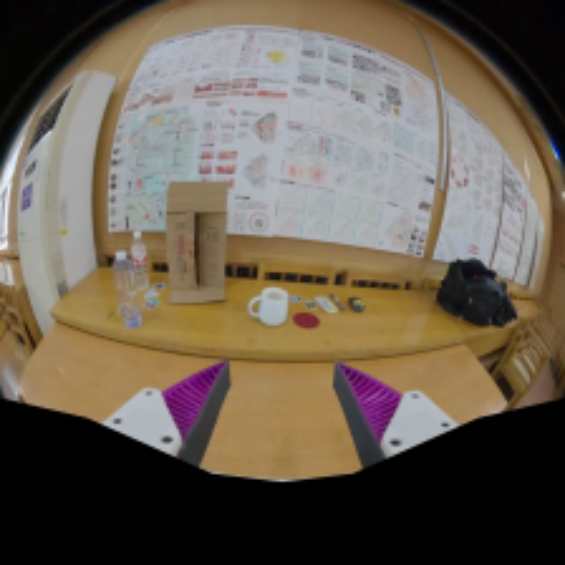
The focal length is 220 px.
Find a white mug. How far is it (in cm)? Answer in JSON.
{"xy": [273, 308], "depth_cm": 65.3}
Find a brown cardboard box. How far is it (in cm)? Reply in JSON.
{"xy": [198, 213], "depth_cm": 72.0}
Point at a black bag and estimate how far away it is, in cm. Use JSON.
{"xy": [470, 291], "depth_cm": 74.7}
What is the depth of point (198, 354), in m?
0.563
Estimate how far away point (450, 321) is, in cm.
81.9
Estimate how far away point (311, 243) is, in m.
0.983
